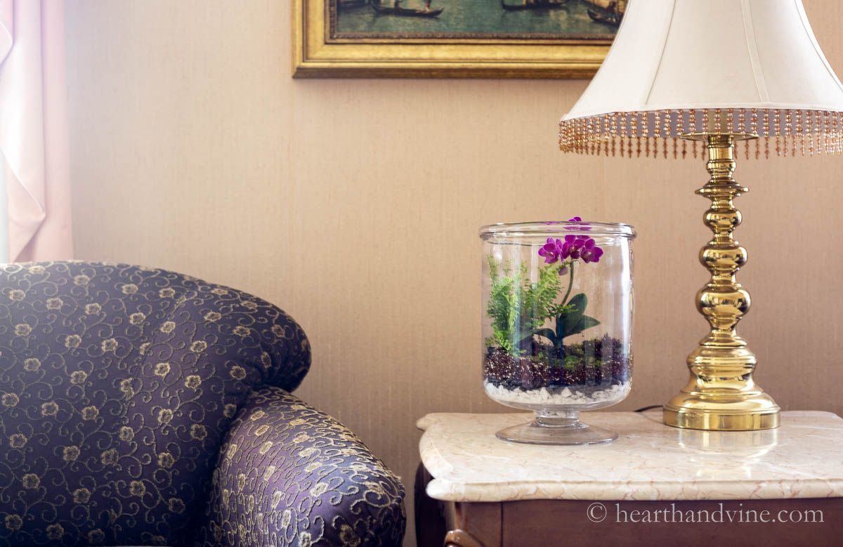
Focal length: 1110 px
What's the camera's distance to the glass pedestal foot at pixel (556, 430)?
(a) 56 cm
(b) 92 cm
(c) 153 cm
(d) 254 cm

(c) 153 cm

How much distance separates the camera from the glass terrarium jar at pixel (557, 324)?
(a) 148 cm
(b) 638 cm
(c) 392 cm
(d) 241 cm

(a) 148 cm

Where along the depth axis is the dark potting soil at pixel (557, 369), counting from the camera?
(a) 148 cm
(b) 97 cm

(a) 148 cm

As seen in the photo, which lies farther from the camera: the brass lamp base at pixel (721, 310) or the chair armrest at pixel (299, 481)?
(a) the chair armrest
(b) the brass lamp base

(b) the brass lamp base

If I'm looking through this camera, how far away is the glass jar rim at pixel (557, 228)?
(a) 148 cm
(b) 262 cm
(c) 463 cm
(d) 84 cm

(a) 148 cm

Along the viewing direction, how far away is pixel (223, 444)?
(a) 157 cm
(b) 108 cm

(a) 157 cm

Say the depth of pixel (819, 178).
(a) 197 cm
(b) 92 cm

(a) 197 cm

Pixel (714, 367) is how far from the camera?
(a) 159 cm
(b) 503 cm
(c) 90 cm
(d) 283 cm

(a) 159 cm

